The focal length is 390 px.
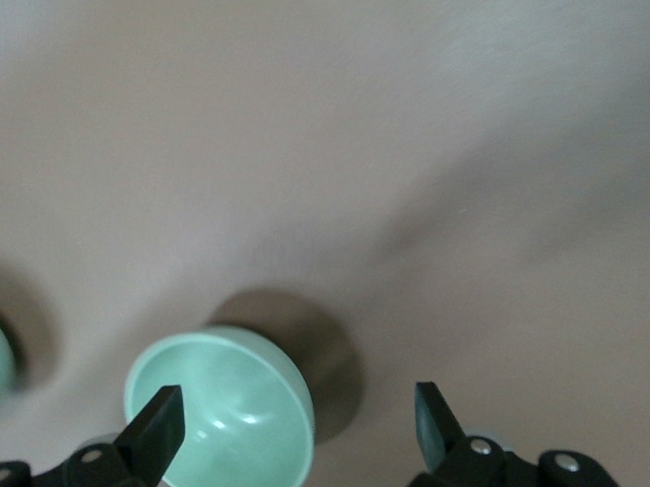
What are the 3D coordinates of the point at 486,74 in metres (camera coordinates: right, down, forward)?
(0.092, -0.098, 0.225)

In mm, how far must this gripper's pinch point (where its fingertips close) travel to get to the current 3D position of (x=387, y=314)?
118

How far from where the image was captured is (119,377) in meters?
0.335

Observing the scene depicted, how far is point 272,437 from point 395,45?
0.901 feet

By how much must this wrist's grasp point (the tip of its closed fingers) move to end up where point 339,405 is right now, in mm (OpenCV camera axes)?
(20, 60, 129)

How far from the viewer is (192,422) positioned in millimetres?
295

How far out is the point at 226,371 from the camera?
29.0cm

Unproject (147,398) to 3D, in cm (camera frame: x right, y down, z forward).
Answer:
(-12.8, 10.9, 27.8)

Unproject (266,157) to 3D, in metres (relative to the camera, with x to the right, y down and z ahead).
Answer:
(-0.041, -0.058, 0.262)

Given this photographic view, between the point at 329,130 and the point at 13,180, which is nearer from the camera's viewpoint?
the point at 329,130

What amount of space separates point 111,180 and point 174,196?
53 mm

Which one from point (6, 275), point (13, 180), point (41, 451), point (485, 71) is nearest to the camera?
point (485, 71)

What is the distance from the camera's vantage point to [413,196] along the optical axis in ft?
0.812

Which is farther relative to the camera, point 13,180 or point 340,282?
point 13,180

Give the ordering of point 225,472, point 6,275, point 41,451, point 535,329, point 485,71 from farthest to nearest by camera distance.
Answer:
1. point 41,451
2. point 6,275
3. point 225,472
4. point 535,329
5. point 485,71

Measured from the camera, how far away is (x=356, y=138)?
0.811 feet

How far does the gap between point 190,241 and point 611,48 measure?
0.934 ft

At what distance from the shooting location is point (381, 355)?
0.277 metres

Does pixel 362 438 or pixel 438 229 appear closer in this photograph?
pixel 438 229

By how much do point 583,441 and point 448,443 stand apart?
0.710 feet

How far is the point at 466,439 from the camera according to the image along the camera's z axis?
10.8cm

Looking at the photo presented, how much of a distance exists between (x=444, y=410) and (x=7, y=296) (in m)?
0.383

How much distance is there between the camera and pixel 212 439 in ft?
0.965

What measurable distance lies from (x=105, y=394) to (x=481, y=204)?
346 mm

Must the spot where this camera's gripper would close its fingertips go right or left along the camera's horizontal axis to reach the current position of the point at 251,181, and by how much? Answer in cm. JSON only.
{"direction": "left", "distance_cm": 4.1}

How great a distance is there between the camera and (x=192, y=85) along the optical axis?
26.2cm

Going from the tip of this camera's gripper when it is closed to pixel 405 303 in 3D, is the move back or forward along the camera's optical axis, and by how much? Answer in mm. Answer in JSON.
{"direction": "forward", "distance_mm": 101}
